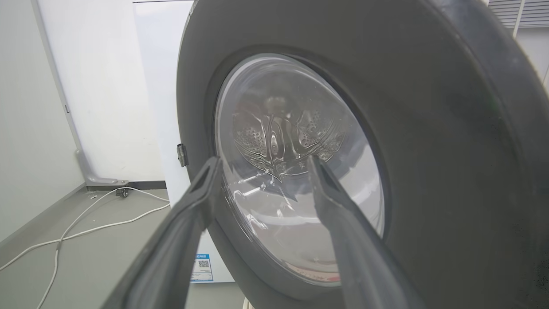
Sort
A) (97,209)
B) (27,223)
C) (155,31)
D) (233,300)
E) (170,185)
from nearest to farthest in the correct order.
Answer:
(155,31) → (170,185) → (233,300) → (27,223) → (97,209)

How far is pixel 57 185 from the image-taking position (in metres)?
0.948

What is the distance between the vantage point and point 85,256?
30.38 inches

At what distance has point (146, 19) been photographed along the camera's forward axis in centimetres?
37.5

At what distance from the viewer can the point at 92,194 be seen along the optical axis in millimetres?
1139

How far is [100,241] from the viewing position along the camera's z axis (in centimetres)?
83.7

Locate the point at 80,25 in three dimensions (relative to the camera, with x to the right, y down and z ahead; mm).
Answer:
(-828, -550, 860)

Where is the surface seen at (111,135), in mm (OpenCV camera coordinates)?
(-822, -94, 1062)

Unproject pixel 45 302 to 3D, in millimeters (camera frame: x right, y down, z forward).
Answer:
(-691, 449, 604)

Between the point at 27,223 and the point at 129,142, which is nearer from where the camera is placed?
the point at 27,223

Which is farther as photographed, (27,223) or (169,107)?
(27,223)

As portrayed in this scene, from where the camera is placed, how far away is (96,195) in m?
1.133

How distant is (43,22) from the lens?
836mm

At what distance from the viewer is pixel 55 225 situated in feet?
2.980

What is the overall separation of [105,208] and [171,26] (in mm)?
1044

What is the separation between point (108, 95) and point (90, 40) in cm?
24.1

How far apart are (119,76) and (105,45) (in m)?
0.137

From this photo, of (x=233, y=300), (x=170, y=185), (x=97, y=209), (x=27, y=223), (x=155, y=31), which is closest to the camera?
(x=155, y=31)

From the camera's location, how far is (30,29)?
0.786 meters

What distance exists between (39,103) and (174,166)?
34.73 inches

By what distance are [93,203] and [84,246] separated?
33.0cm

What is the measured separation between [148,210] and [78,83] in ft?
2.214
